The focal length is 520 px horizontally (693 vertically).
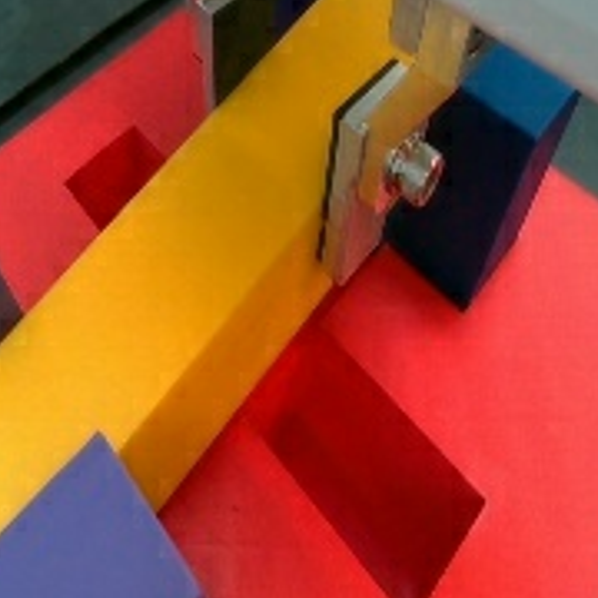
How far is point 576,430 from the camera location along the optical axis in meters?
0.155

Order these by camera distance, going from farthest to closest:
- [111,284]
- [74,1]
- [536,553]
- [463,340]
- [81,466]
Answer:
[74,1] > [463,340] > [536,553] > [111,284] > [81,466]

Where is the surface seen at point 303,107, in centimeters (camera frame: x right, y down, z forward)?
(0.1, -3.7, 13.5)

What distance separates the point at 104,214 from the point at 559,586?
188mm

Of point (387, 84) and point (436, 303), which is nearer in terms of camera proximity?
point (387, 84)

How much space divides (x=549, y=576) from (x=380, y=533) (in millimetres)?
64

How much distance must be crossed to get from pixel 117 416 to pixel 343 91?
8.3 centimetres

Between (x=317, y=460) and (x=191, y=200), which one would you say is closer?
(x=191, y=200)

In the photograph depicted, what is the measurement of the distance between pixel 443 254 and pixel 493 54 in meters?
0.045

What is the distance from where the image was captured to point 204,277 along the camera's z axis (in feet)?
0.386

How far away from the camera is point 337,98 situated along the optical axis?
13.6 cm

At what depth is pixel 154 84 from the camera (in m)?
0.218

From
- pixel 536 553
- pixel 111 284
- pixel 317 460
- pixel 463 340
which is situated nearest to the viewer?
pixel 111 284

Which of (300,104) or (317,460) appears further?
(317,460)

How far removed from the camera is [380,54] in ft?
0.461

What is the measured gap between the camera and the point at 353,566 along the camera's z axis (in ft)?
0.450

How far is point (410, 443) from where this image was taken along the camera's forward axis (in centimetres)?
16.1

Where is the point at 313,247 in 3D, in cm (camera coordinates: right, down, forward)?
(0.4, -1.0, 13.1)

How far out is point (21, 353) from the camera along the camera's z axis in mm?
110

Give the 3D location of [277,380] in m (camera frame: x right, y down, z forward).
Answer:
(-0.007, 0.020, 0.172)

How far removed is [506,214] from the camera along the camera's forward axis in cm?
14.5

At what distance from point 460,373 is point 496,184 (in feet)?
0.148

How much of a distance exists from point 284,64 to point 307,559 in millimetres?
99
